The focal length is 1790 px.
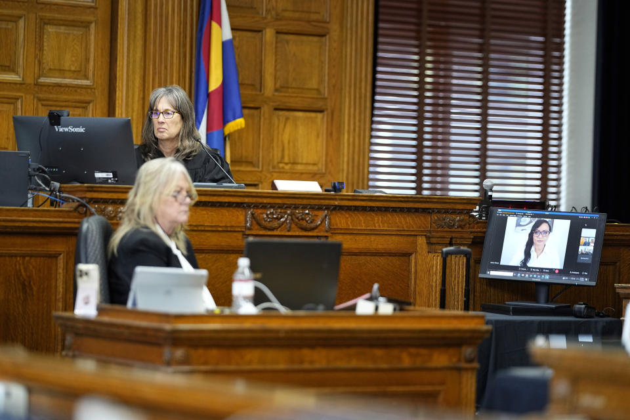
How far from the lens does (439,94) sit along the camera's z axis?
1360 centimetres

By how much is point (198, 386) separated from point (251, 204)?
18.8 ft

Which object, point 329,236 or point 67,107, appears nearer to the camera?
point 329,236

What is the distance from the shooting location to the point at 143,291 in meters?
5.01

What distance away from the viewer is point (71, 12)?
12.0 meters

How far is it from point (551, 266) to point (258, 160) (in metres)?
4.12

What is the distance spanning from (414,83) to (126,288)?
7.76 m

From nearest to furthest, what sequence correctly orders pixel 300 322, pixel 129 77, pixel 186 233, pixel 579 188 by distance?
1. pixel 300 322
2. pixel 186 233
3. pixel 129 77
4. pixel 579 188

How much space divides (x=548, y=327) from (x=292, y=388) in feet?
10.9

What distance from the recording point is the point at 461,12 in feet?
45.0

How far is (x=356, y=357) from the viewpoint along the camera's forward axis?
5027 millimetres

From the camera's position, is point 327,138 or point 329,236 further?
point 327,138

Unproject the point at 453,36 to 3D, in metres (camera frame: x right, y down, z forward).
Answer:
(1.06, -1.32, 13.66)

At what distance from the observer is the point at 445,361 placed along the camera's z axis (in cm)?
529

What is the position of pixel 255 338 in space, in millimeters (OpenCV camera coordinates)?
(-158, 343, 4773)

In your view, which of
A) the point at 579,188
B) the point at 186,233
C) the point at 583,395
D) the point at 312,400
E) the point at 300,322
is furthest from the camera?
the point at 579,188

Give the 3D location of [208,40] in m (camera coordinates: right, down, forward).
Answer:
(-0.71, -1.12, 11.86)

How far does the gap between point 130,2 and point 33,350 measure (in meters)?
4.74

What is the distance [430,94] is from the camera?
1357 cm

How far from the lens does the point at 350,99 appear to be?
41.6 ft

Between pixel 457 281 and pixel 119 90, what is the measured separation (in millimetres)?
3979

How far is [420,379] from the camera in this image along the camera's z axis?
17.1 feet

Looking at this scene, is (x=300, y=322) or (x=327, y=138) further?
(x=327, y=138)
